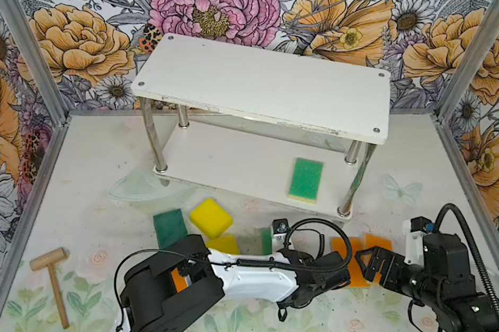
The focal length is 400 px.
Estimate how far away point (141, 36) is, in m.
1.087
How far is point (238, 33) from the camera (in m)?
1.076
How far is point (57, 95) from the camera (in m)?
1.220
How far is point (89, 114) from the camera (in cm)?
129.3
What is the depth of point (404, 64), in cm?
116.6
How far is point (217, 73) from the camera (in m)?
0.836
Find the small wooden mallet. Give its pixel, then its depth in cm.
(39, 261), 91.0 cm
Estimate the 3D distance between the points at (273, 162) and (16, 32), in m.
0.739
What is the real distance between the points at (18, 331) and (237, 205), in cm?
54.7
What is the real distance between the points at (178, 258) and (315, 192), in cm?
51.8
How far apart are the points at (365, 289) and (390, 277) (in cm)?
17.8
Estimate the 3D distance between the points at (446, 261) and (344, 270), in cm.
17.1
